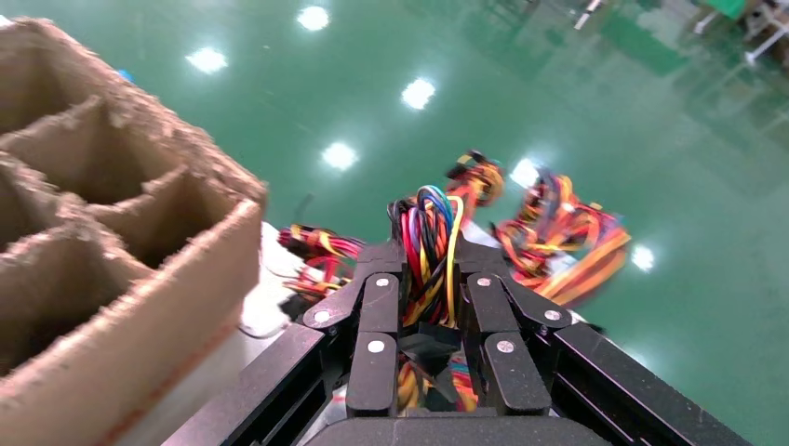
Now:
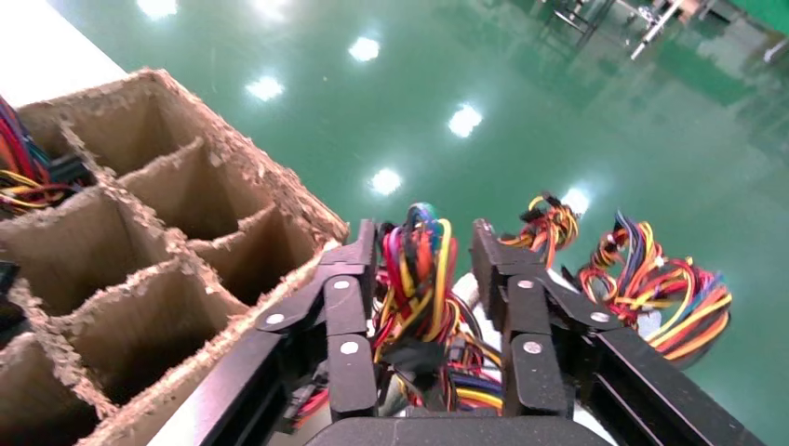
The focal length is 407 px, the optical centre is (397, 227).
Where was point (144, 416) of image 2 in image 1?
[31, 387]
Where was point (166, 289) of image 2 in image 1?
[63, 257]
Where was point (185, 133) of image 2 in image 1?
[79, 91]
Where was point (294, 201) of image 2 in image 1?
[206, 161]
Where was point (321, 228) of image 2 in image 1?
[235, 188]
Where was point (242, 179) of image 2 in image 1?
[148, 140]
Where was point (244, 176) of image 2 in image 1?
[150, 136]
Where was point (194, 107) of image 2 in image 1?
[87, 61]
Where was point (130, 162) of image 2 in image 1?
[17, 123]
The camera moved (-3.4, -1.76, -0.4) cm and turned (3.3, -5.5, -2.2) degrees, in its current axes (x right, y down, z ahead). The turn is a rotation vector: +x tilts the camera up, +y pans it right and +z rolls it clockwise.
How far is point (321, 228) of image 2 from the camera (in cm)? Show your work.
Match in image 1: (235, 188)
Lens distortion: small
With the camera's turn undone = (235, 188) rotated by (-3.3, 5.5, 2.2) degrees = (280, 207)
Shift in x = 280 - 321 = -41 px
Pixels from centre = 280 - 397 = -117 px
Depth = (focal length * move right - pixels from centre * move ahead) / shift = (407 * (-3.4) - (-117) * (-0.4)) / (-41) = (-1383.8 - 46.8) / (-41) = -1430.6 / (-41) = 34.9 cm
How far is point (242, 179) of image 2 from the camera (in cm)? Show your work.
Match in image 1: (148, 140)
Lens distortion: small
With the camera's turn undone = (148, 140) rotated by (-3.3, 5.5, 2.2) degrees = (204, 160)
Shift in x = 204 - 242 = -38 px
Pixels from centre = 204 - 397 = -193 px
Depth = (focal length * move right - pixels from centre * move ahead) / shift = (407 * (-3.4) - (-193) * (-0.4)) / (-38) = (-1383.8 - 77.2) / (-38) = -1461 / (-38) = 38.4 cm
